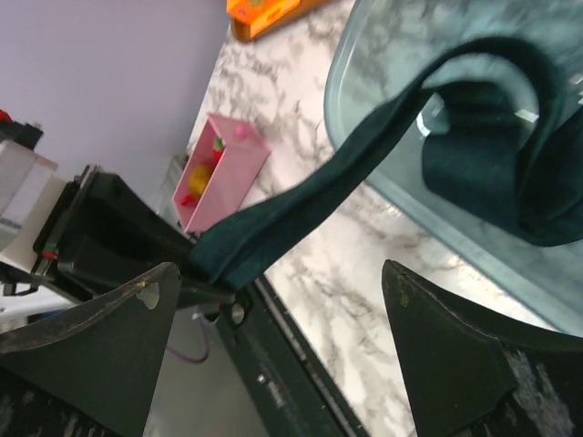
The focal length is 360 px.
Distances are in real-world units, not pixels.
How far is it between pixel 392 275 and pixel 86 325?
0.098 m

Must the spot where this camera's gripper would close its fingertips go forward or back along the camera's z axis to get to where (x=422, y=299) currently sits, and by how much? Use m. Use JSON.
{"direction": "back", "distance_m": 0.048}

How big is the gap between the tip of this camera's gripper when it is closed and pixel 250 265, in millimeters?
113

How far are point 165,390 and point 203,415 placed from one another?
0.574 feet

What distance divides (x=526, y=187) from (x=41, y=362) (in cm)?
29.0

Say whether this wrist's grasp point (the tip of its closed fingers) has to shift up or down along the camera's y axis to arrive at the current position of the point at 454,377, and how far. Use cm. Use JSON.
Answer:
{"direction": "down", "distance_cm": 1.7}

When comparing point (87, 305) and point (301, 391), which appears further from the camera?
point (301, 391)

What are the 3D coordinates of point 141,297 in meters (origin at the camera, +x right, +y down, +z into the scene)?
(-0.047, 0.024, 0.109)

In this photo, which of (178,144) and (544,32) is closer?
(544,32)

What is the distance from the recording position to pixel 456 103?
0.300 meters

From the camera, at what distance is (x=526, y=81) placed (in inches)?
10.71

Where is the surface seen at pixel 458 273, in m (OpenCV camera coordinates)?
(0.143, 0.046, 0.310)

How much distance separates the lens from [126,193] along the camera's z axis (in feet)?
0.771

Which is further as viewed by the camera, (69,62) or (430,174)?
(69,62)

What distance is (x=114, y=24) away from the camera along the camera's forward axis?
538 mm

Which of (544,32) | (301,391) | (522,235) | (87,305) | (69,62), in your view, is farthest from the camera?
(69,62)

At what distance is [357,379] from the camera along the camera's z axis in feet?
1.274

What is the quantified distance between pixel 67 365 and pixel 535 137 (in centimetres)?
30.1

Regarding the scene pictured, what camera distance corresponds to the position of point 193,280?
25.7 cm

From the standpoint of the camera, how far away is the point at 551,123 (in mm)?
251

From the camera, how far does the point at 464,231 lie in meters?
0.306

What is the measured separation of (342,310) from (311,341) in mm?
70

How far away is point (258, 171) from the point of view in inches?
20.68

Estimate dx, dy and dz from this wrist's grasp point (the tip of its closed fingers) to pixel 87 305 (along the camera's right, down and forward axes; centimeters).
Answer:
(-5.0, 0.4, -5.2)

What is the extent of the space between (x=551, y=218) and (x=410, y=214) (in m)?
0.095

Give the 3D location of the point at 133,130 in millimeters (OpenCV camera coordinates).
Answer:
(-298, -167, 661)

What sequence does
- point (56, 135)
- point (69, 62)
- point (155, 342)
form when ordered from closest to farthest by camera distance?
point (155, 342) → point (69, 62) → point (56, 135)
